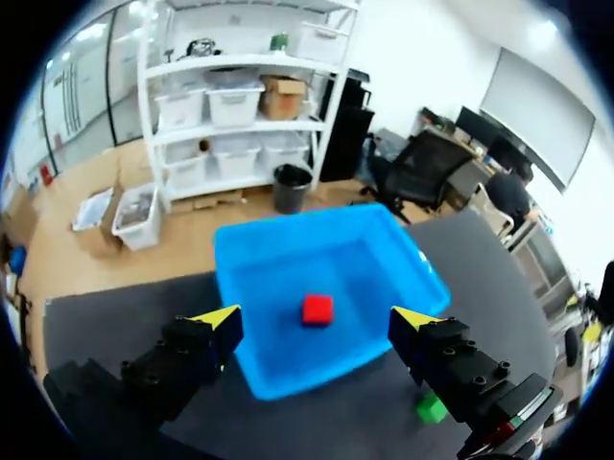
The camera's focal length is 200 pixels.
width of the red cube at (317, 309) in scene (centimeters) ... 3.3
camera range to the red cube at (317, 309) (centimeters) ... 20.0
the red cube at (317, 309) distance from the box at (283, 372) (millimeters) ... 79
